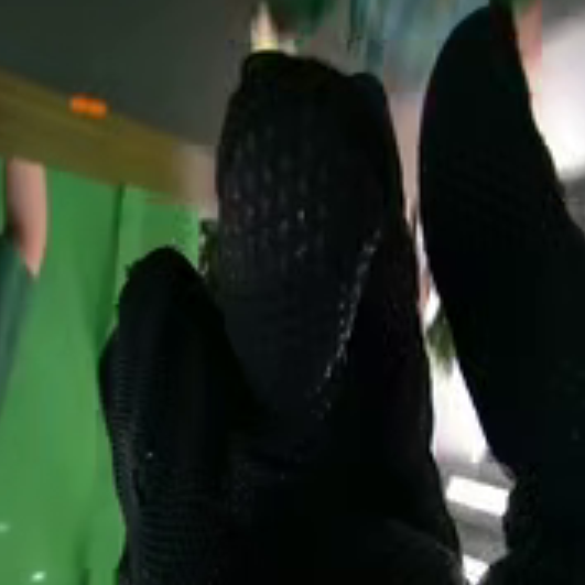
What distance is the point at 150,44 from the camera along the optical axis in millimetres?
215

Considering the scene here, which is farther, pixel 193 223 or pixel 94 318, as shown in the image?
pixel 193 223

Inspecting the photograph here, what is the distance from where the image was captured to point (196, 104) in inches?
11.07

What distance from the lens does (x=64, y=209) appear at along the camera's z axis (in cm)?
111.6

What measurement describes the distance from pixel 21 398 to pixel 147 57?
1103 millimetres

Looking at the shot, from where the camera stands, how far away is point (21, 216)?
0.75 meters

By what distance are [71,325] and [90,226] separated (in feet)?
0.61

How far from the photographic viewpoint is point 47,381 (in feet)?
3.58

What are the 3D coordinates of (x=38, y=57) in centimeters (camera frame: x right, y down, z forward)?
(-14.8, -7.7, 21.1)

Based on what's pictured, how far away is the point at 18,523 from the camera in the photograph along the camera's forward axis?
1044 millimetres

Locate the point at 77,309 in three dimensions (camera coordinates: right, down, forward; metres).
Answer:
(-0.677, 0.029, 1.149)

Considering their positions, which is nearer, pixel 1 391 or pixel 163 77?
pixel 163 77

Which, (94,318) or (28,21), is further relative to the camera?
(94,318)

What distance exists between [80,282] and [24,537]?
0.45m

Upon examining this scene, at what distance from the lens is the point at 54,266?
1100 millimetres

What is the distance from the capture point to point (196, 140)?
1.120 ft

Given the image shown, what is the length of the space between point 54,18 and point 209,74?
0.300 feet
